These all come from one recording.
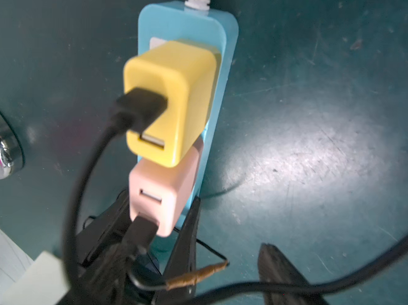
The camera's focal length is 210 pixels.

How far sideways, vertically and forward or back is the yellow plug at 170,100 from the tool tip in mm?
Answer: 6 left, then 64 up, then 23 forward
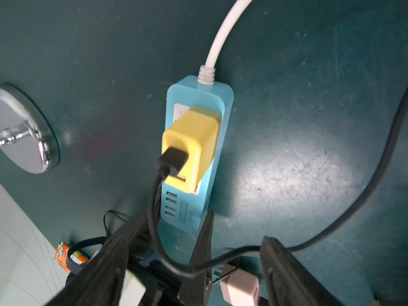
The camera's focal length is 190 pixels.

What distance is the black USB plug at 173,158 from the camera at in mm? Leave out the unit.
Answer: 114
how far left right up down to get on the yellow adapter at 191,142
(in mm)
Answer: 3 right, then 38 up
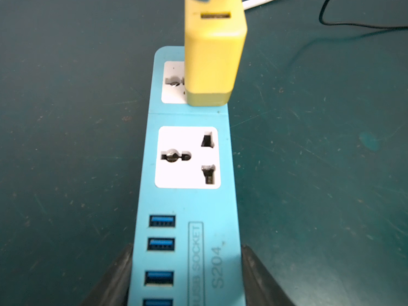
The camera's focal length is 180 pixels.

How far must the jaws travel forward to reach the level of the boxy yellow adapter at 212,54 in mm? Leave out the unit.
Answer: 30
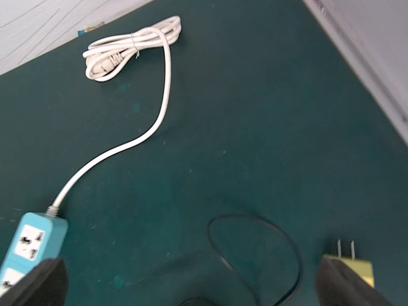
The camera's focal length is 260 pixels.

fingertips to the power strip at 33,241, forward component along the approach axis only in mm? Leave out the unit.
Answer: 184
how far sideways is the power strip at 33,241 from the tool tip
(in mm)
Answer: 196 left
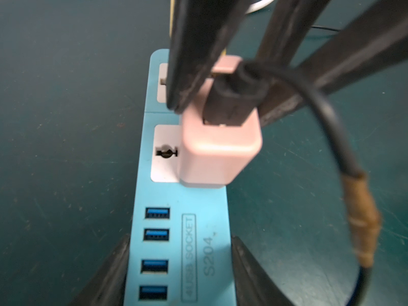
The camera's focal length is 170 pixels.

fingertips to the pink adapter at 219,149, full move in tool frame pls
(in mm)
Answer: 14 right, then 61 up, then 8 back
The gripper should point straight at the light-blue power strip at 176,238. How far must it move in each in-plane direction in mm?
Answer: 2 left, then 12 up
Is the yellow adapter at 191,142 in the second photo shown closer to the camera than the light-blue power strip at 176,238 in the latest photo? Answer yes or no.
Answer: no
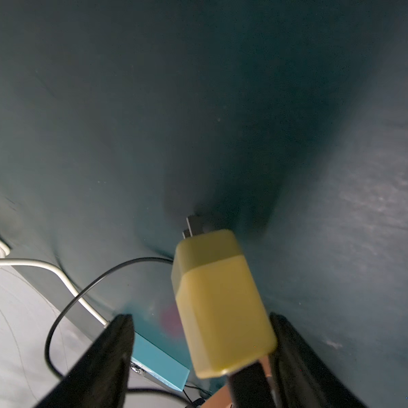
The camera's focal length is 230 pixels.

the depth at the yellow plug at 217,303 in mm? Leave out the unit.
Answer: 81
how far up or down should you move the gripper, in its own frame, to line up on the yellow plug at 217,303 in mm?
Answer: 21 up
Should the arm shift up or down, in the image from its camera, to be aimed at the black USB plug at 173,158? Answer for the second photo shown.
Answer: up
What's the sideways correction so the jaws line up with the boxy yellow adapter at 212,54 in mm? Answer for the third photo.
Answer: 11 right
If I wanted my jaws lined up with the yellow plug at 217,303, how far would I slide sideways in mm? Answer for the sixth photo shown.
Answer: 9 right
